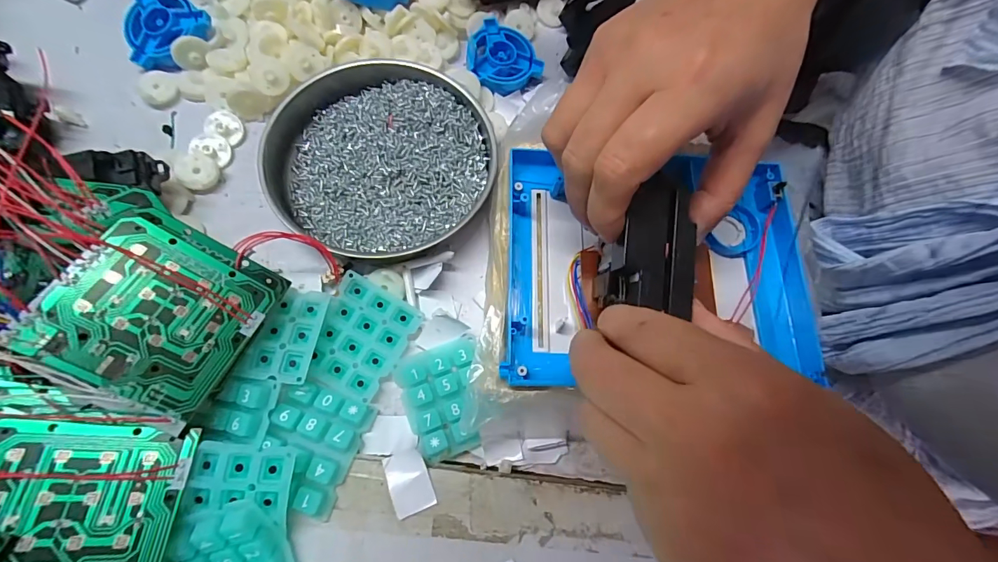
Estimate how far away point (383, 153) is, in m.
0.248
